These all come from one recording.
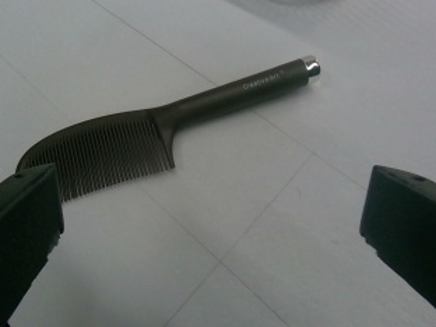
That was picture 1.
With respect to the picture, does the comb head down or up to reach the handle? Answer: Up.
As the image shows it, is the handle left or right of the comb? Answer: Right.
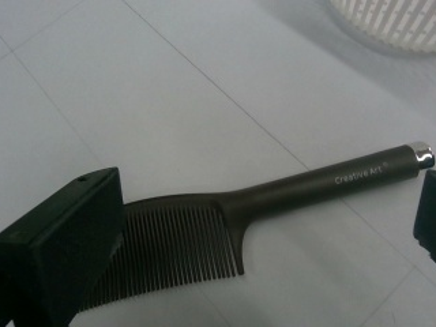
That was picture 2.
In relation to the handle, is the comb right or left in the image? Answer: Left.
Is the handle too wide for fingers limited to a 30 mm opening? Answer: No.
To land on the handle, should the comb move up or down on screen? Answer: Up.
